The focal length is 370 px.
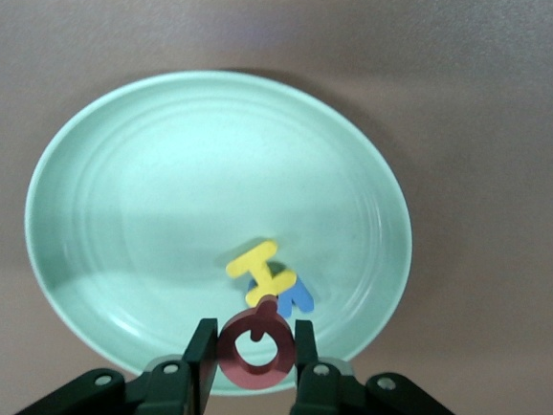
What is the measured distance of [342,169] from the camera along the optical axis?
189 mm

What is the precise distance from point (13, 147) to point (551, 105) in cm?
27.8

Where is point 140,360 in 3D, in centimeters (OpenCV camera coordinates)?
(-8.6, 9.7, 23.3)

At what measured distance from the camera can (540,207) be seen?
20.9cm

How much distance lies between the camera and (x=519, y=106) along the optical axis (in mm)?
184

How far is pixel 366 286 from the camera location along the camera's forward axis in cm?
21.7

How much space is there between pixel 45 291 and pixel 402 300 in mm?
212

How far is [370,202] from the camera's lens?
0.635ft

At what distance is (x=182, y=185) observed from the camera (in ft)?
0.66

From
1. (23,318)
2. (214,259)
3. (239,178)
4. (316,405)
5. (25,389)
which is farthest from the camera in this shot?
(25,389)

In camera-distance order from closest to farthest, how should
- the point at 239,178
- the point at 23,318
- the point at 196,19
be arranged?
the point at 196,19, the point at 239,178, the point at 23,318

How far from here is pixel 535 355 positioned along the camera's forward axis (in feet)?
0.86

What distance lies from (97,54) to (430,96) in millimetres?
162

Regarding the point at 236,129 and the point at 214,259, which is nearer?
the point at 236,129

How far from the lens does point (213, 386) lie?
237 mm

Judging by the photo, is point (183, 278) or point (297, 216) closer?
point (297, 216)

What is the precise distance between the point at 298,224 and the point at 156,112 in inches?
3.73

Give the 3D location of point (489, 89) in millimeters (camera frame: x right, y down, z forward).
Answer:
(105, -58, 181)

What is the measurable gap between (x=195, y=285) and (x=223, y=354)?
0.09 m

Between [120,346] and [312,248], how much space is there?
135 mm

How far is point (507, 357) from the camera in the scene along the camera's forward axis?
10.34 inches

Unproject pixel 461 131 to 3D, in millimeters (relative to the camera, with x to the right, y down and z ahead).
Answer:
(96, -39, 190)
